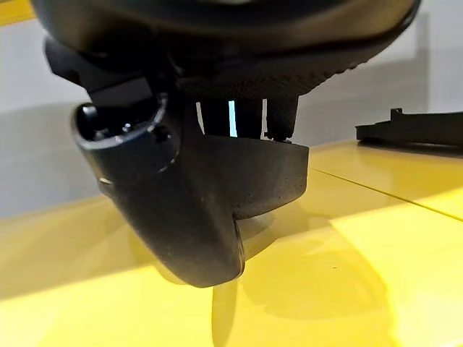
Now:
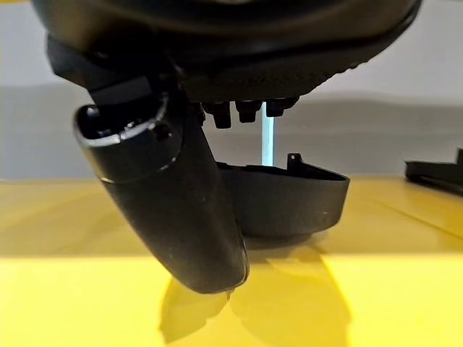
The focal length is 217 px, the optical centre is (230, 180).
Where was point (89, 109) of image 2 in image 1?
on the gripper
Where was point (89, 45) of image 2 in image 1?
on the gripper
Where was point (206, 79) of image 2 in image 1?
on the gripper
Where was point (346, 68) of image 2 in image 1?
on the gripper
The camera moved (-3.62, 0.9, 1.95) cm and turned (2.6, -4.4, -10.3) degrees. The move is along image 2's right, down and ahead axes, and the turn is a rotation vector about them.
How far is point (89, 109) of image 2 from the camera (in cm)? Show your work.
In image 1: it moves with the camera, so can't triangulate
Depth ≈ 5.7 cm
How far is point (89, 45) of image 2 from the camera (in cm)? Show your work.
In image 1: it moves with the camera, so can't triangulate
Depth ≈ 5.0 cm
